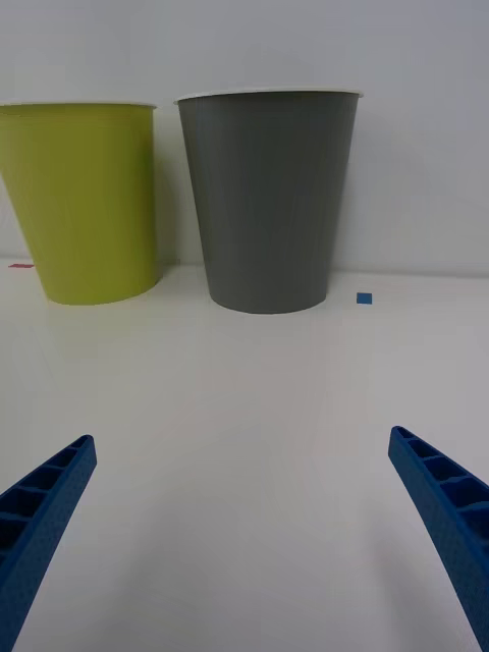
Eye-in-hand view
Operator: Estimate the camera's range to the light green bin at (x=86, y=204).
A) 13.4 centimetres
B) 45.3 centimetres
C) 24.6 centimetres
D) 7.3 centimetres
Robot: B
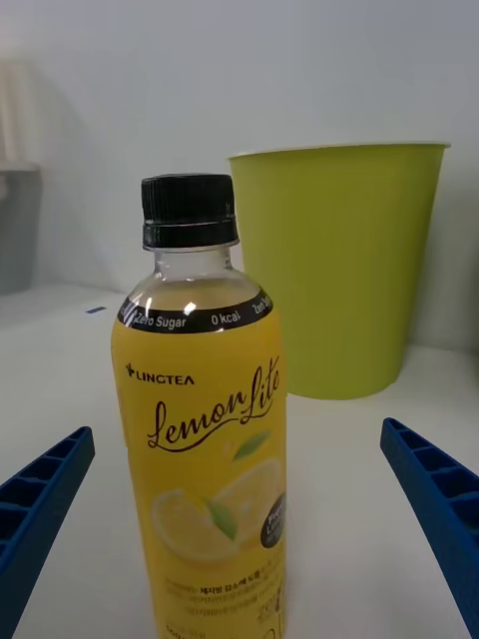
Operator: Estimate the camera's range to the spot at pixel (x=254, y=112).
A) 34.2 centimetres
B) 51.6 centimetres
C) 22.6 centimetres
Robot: B
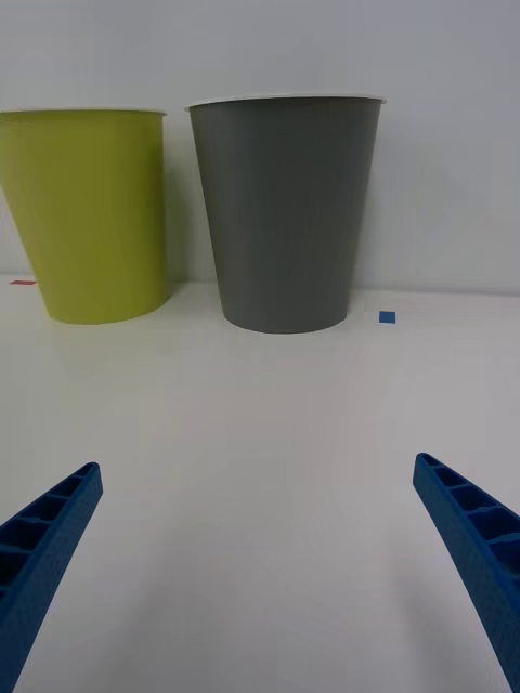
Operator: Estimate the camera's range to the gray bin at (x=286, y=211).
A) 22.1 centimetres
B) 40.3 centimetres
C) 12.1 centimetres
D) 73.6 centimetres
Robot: B
